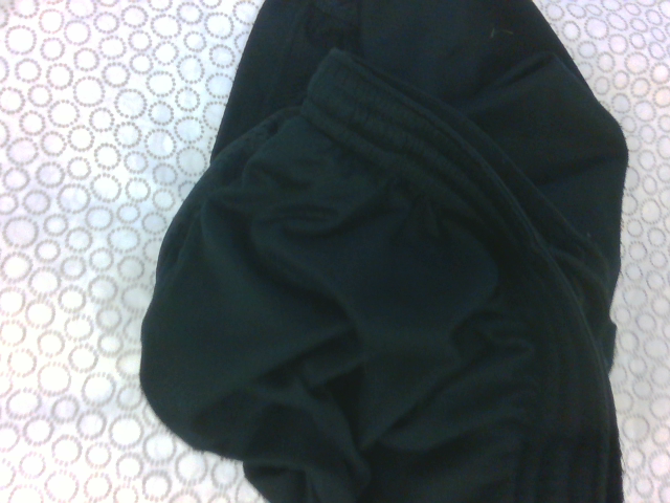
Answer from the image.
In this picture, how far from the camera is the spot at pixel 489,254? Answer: Roughly 0.319 m.
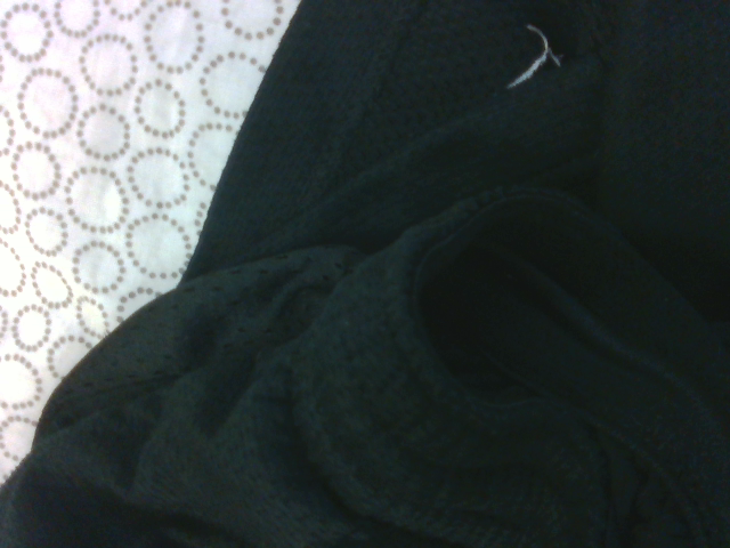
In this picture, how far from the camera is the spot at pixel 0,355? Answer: Roughly 0.203 m.
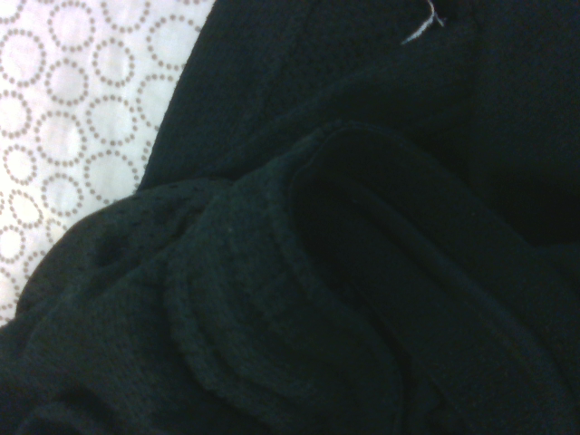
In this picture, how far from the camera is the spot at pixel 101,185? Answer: Roughly 0.181 m.
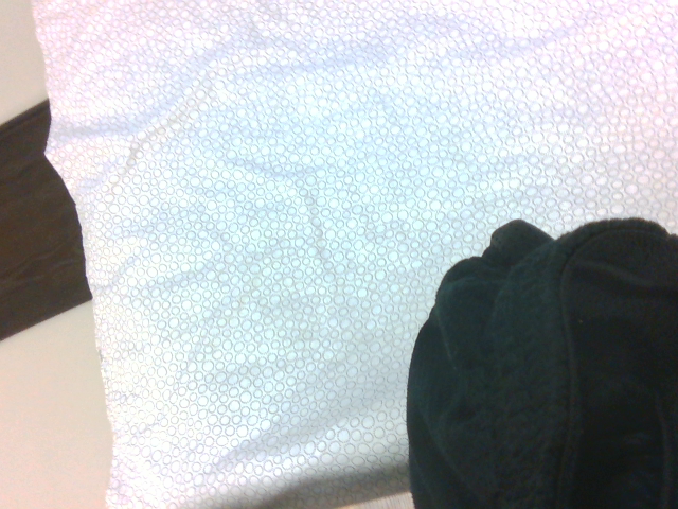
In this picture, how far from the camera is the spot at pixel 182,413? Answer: Roughly 0.947 m.
